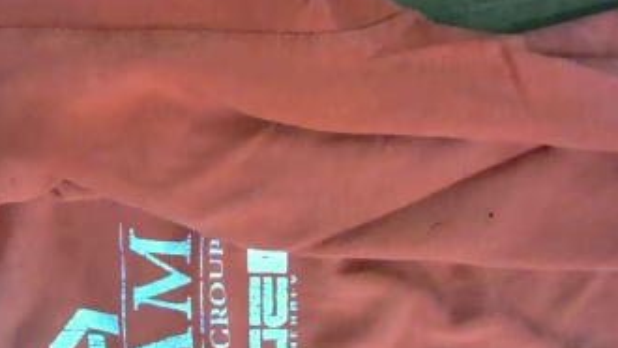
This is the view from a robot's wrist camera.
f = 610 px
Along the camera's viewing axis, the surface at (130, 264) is 20.7 cm out.
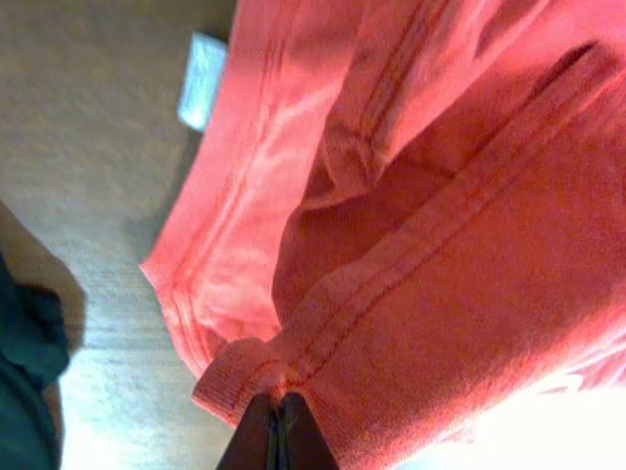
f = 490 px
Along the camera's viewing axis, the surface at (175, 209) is 21.3 cm out.
